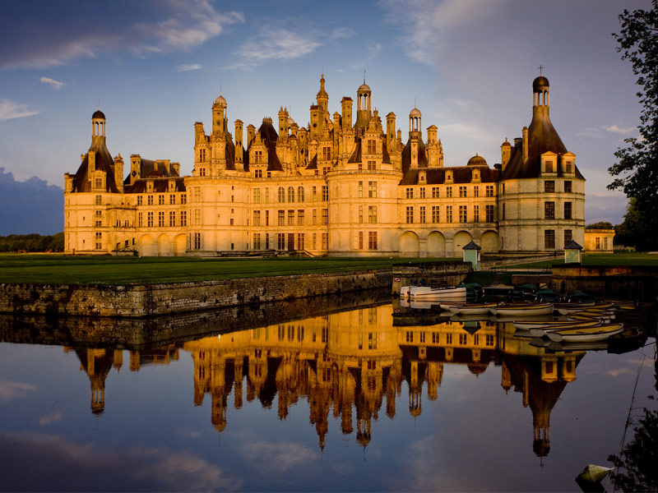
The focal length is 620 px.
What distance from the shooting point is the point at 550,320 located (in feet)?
91.7

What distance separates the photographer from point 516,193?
2469 inches

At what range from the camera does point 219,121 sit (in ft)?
242

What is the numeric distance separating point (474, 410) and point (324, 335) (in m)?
11.7

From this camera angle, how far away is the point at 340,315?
32938mm

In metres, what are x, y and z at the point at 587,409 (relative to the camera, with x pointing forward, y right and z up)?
(15.21, 6.39, -4.03)

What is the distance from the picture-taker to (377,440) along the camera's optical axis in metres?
13.2

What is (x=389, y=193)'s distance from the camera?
6831 cm

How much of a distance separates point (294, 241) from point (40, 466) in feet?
209

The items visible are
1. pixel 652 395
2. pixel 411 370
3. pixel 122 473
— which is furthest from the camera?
pixel 411 370

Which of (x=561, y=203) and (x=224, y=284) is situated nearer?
(x=224, y=284)

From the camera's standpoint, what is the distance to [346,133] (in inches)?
2672

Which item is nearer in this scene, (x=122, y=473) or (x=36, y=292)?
(x=122, y=473)

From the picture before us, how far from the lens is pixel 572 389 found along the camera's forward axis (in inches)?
670

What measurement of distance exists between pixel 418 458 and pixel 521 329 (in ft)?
51.6

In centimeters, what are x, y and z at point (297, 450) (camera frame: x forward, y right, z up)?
(1269, -65, -421)

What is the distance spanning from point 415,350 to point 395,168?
162ft

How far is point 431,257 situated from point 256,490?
5813cm

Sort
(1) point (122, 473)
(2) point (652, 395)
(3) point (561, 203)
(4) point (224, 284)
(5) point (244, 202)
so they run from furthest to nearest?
(5) point (244, 202), (3) point (561, 203), (4) point (224, 284), (2) point (652, 395), (1) point (122, 473)

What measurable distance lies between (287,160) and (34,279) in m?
46.2

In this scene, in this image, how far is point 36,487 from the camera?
1080 cm

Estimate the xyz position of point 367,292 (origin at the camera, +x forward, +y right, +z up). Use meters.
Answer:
(45.34, 2.81, -3.36)

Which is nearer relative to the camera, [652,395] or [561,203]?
[652,395]
